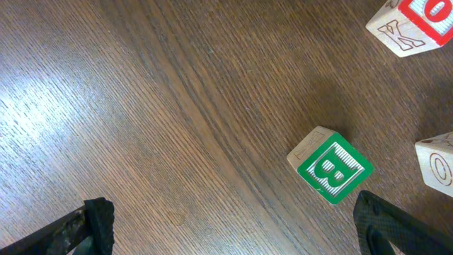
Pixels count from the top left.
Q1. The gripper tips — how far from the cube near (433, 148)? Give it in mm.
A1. 131

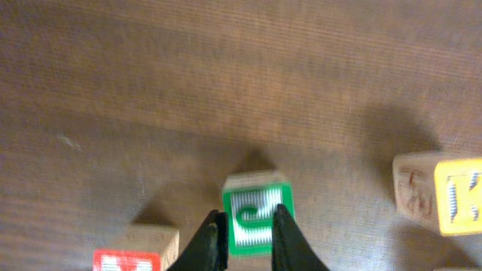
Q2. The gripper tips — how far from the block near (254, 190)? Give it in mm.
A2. 17

